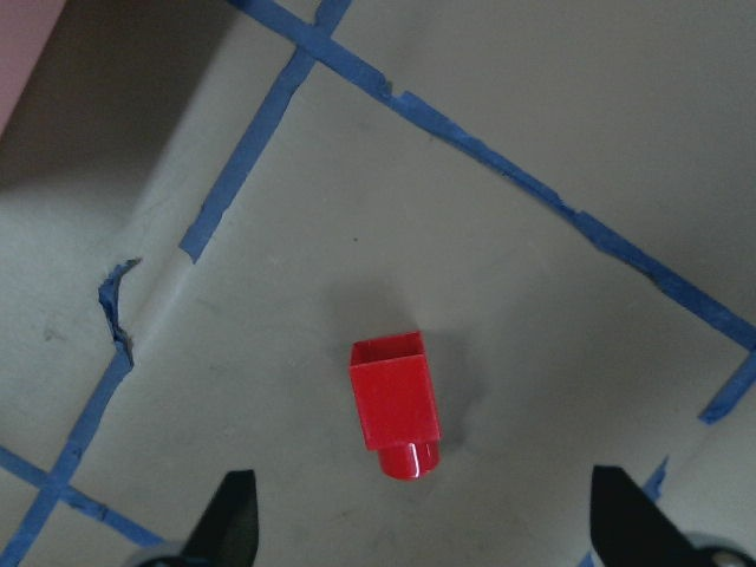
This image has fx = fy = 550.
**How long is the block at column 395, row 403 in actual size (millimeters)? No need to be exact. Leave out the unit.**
61

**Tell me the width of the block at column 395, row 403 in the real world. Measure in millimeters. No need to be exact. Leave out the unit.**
30

